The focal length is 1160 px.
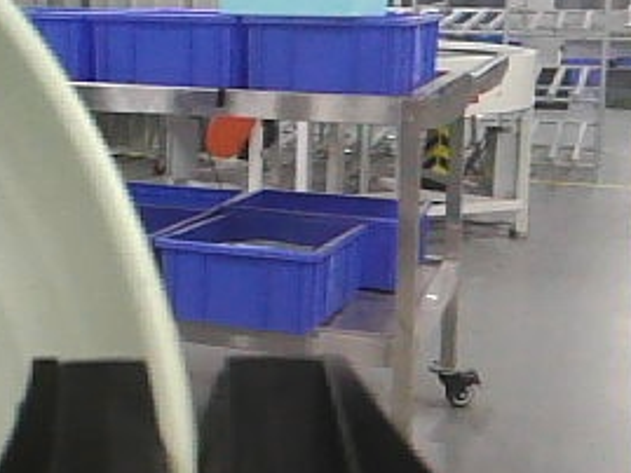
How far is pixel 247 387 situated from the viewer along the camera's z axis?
0.351 feet

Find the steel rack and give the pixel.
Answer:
(261,97)

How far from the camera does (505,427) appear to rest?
2.880 m

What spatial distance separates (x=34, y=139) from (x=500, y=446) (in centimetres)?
273.1

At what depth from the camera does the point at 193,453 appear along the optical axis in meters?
0.103

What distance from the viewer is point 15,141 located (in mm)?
138

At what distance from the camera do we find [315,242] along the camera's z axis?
2.238 metres

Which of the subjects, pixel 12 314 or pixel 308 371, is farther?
pixel 12 314

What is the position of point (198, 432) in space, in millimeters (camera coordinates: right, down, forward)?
(-11, 17, 105)

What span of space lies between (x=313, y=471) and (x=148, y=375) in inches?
0.77

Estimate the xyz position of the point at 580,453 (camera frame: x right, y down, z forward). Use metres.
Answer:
(0.589, 0.482, 2.770)

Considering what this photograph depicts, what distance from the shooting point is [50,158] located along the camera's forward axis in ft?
0.437

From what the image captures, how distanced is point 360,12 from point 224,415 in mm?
1870

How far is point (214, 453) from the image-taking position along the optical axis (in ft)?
0.330

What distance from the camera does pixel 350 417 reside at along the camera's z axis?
104 millimetres

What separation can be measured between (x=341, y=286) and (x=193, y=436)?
194.7cm
